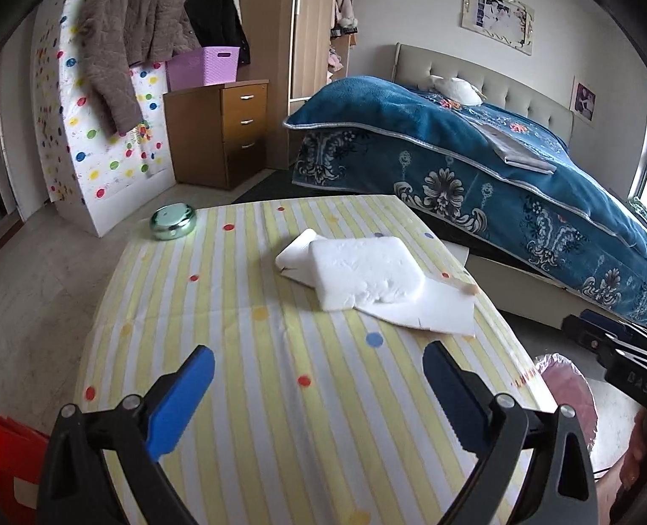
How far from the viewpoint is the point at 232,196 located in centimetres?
126.7

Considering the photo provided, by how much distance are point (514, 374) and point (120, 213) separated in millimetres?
1572

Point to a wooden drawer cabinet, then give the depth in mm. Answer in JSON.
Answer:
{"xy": [221, 130], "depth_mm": 1087}

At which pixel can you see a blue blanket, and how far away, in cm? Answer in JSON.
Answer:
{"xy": [488, 161], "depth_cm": 39.4}

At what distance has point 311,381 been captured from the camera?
17.8cm

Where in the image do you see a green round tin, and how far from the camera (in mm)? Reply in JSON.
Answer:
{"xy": [173, 222], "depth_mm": 290}

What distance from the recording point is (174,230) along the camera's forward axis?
0.291 metres

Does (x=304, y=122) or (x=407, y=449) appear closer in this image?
(x=407, y=449)

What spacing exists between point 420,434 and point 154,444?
169mm

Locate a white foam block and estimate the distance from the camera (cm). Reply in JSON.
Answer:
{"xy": [366, 271], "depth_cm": 23.0}

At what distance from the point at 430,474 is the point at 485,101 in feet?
8.020

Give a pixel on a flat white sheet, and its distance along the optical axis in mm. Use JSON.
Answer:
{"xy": [429, 311], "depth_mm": 237}

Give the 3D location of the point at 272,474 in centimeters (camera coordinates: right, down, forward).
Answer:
(-3.2, 13.3, 12.1)

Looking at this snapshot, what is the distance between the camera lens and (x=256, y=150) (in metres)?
1.390

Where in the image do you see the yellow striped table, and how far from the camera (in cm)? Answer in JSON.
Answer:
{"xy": [277, 372], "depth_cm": 18.1}

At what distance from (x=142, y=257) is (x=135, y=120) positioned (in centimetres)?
102.6

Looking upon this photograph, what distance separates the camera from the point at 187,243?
0.292m

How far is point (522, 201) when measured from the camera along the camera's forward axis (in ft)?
1.365

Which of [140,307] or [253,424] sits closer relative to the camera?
[253,424]

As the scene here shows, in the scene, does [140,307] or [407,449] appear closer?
[407,449]

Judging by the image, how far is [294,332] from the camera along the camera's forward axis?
0.692ft

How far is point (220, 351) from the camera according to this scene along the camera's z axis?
18.8cm

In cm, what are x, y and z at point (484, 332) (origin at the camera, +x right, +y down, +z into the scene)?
(16.4, 6.9, 22.1)
